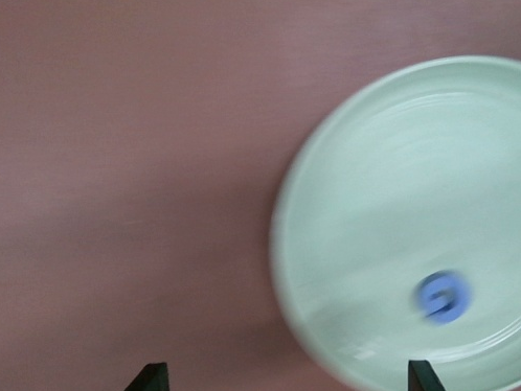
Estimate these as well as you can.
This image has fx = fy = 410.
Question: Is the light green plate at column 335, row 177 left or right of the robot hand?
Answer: right

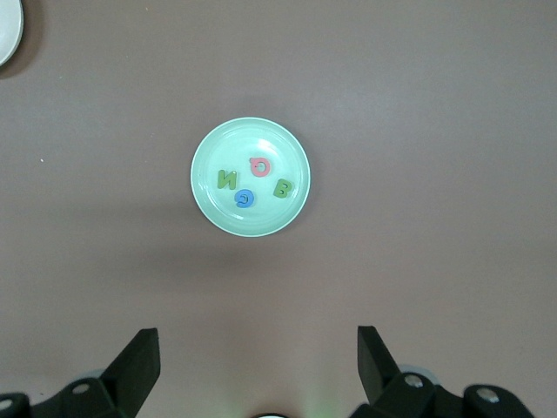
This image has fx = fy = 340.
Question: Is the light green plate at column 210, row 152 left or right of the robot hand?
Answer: left

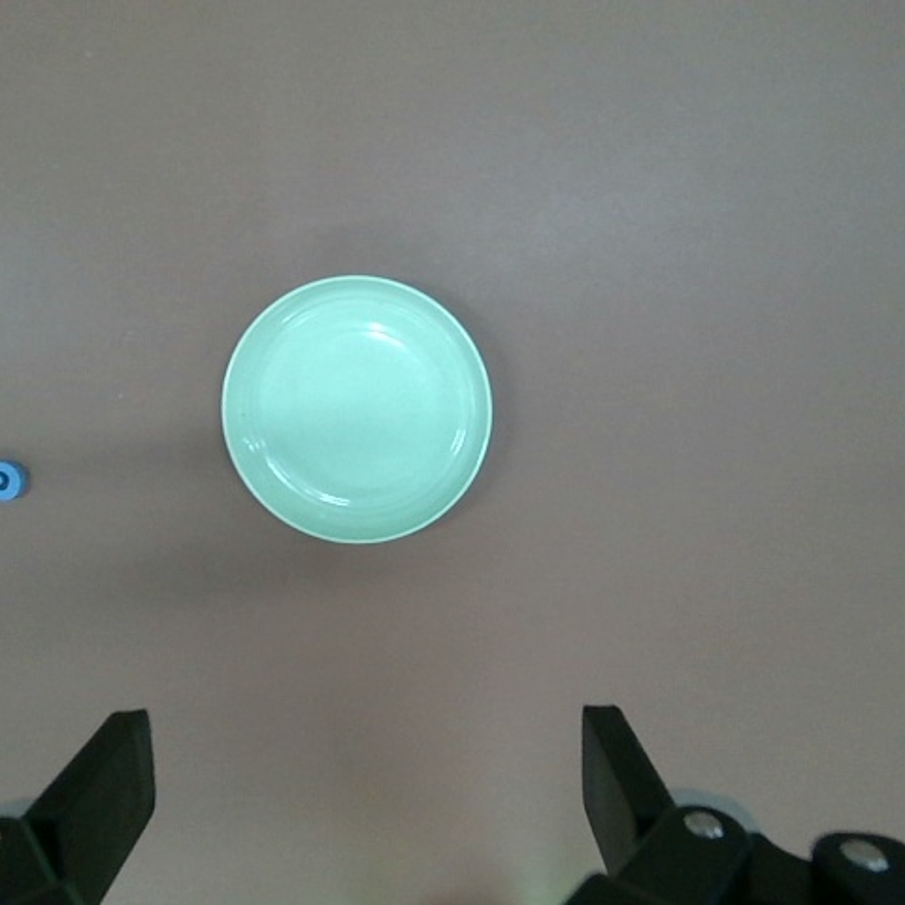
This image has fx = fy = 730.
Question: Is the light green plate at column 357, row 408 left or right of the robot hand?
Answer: left

